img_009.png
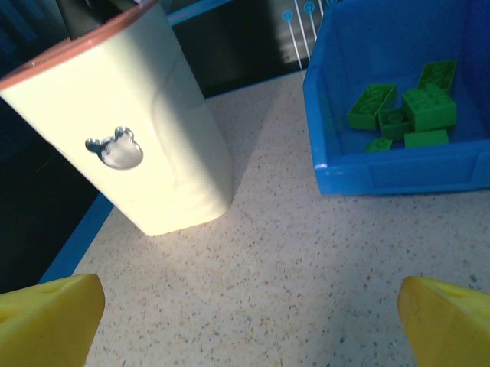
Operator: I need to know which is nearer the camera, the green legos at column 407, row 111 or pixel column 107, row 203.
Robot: The green legos at column 407, row 111 is closer to the camera.
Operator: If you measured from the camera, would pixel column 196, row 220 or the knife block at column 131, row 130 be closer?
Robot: Looks like the knife block at column 131, row 130.
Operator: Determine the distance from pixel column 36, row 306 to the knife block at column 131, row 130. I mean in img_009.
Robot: Roughly 20.2 centimeters.
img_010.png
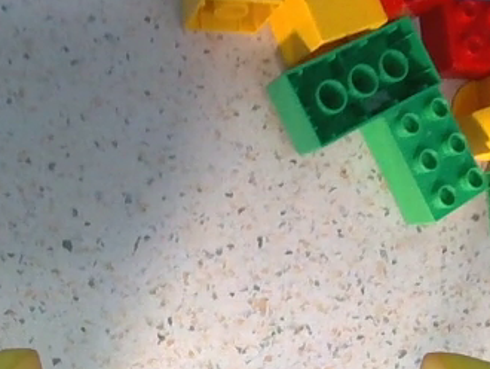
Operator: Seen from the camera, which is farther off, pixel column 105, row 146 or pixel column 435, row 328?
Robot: It would be pixel column 435, row 328.
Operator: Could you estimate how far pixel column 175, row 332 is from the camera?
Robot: Maybe 21.3 centimeters.
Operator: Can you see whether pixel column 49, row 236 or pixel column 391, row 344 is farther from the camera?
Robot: My answer is pixel column 391, row 344.
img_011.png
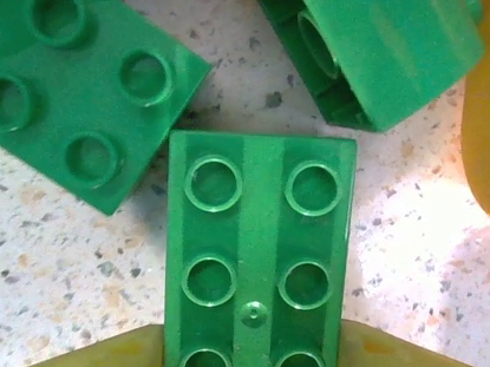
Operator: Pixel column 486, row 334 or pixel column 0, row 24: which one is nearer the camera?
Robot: Pixel column 0, row 24 sits closer.
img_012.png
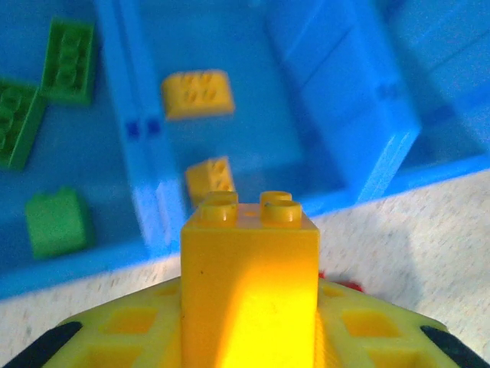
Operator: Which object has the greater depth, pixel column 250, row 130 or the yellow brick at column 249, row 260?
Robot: Pixel column 250, row 130.
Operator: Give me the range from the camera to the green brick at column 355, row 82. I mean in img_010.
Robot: Around 23.3 centimeters.
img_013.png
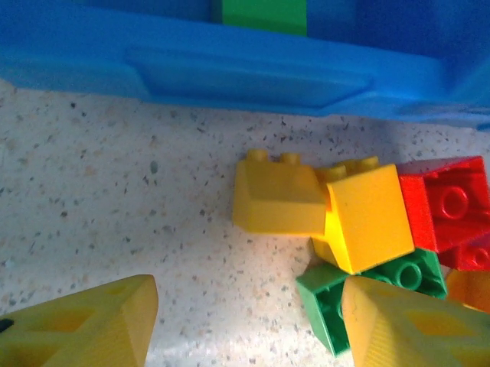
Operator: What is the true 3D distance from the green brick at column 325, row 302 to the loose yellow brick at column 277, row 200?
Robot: Just about 5.3 centimeters.
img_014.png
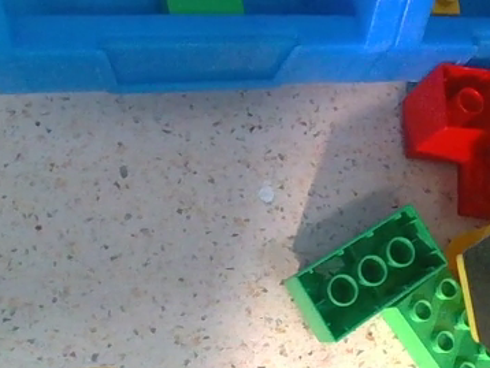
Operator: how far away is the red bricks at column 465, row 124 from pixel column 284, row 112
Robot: I'd say 8.4 centimeters.
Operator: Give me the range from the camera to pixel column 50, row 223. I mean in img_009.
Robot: That's 42.8 centimeters.
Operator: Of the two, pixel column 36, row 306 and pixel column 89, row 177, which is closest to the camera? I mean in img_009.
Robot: The nearer one is pixel column 36, row 306.
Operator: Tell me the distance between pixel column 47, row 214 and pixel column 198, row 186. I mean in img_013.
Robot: Just about 6.3 centimeters.
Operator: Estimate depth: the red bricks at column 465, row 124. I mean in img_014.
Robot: 23.2 centimeters or so.
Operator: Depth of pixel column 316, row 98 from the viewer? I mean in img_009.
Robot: It's roughly 23.0 centimeters from the lens.
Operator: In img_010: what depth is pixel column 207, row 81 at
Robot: About 22.9 centimeters from the camera.
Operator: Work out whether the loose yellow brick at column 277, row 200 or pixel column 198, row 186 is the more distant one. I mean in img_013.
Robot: I think pixel column 198, row 186.
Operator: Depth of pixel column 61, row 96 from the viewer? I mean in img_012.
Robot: It's 22.8 centimeters away.
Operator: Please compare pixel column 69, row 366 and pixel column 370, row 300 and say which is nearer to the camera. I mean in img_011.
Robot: Pretty sure it's pixel column 69, row 366.
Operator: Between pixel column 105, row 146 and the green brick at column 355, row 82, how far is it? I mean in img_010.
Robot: Around 10.2 centimeters.
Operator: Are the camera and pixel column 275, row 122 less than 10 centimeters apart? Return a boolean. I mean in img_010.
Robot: False
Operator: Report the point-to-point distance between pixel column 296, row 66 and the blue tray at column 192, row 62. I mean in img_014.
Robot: roughly 4.2 centimeters
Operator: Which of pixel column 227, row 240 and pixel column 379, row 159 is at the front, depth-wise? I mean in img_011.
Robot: Pixel column 227, row 240.
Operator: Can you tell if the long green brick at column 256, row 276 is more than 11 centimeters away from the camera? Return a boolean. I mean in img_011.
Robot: False
